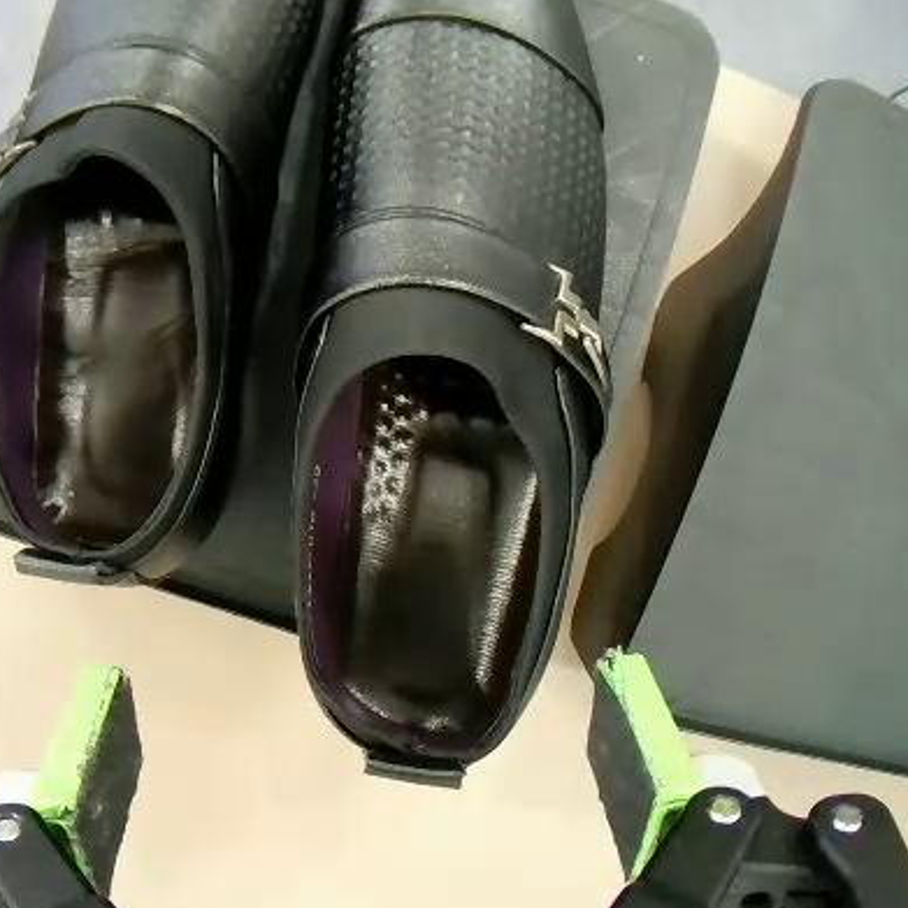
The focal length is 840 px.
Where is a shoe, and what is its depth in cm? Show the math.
Position in the image: (412, 442)
Opposite edges: (304, 326), (599, 340)
Apparent size = sqrt((599 - 304)**2 + (340 - 326)**2) = 295 px
Physical size ~ 7.1 cm
Depth = focal length * physical size / apparent size = 840 * 7.1 / 295 = 20.2 cm
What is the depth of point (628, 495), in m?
0.35
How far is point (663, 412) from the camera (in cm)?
33.2
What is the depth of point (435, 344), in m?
0.17
